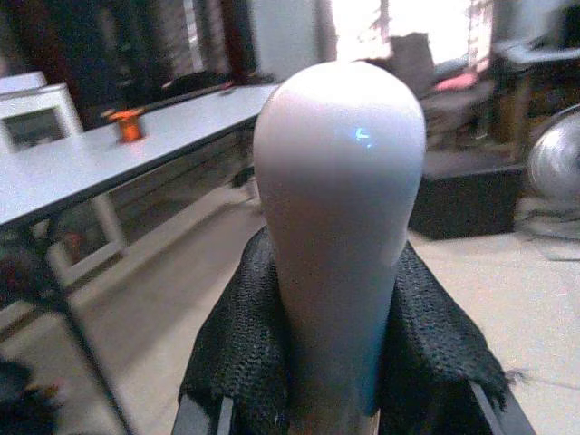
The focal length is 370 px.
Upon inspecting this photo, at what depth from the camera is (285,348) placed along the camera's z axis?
0.205ft

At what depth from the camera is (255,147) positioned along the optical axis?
0.063 metres

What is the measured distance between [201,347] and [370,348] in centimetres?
2.9

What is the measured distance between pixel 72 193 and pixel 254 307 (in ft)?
2.544

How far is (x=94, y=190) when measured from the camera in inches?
29.33

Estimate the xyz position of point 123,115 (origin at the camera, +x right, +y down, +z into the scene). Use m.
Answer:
(-0.480, -0.296, 1.039)

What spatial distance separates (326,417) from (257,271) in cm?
3.3

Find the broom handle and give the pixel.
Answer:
(338, 207)

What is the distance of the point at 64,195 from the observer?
0.708 m

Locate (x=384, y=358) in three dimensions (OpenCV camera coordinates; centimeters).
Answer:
(1.7, 2.6, 6.7)

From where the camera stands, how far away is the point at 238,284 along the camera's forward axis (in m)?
0.067

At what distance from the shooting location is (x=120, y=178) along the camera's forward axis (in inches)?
31.01

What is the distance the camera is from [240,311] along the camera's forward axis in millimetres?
62

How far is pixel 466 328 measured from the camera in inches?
2.42

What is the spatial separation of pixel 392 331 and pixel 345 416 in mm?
22
